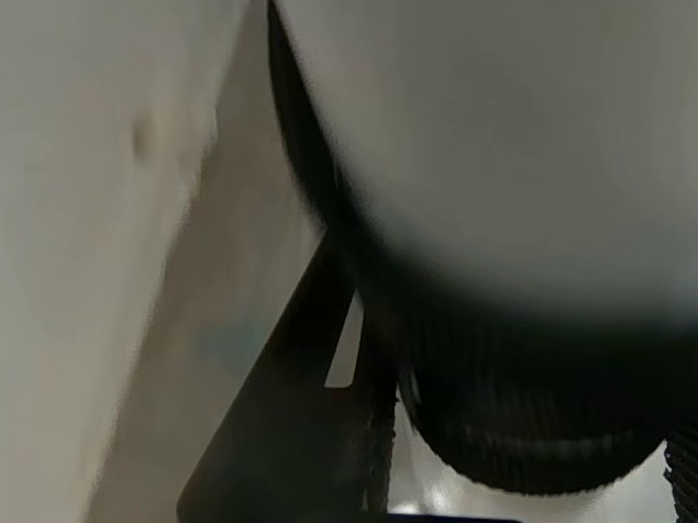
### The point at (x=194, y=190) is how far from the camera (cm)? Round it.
25 cm

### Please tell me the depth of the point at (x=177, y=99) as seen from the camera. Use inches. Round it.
10 in

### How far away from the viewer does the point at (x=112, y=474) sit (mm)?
244 mm

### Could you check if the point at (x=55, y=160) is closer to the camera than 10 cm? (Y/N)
N

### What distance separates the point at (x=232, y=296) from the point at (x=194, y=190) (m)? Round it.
0.04 m

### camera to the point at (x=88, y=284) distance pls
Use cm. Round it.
25 cm

